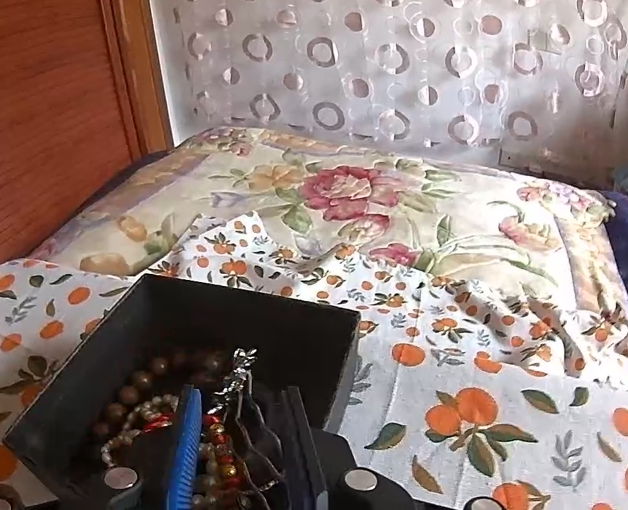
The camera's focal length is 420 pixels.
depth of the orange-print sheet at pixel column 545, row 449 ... 0.187 meters.
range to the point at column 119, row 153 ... 1.173 meters.
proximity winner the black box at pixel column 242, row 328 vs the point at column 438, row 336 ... The black box at pixel column 242, row 328.
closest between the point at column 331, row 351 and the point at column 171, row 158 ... The point at column 331, row 351.
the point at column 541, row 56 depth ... 1.511 meters.
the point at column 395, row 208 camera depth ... 0.985 meters.
